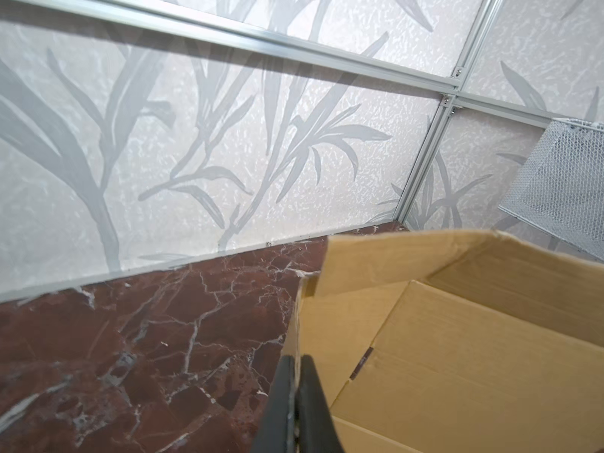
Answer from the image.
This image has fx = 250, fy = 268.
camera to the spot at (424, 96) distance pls 68.3 cm
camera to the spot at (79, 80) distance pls 33.6 cm
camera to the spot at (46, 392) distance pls 30.9 cm
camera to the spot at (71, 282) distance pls 43.2 cm
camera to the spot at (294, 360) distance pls 8.8 cm
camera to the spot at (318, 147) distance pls 59.3 cm
